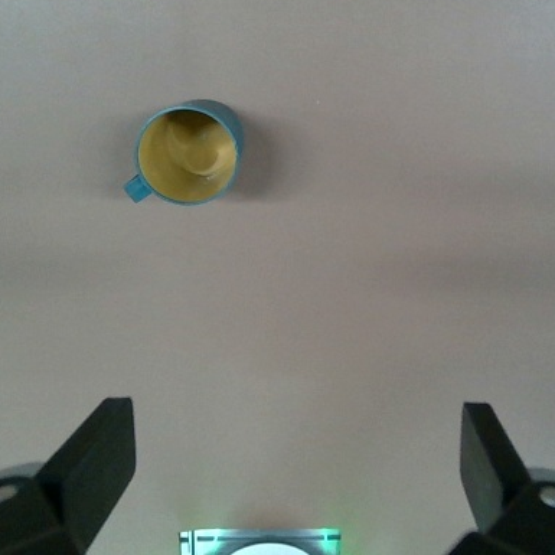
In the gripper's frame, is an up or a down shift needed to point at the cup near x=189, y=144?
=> up
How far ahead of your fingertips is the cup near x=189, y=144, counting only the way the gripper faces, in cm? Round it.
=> 39 cm
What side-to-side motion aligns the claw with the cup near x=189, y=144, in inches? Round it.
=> 5 in to the left
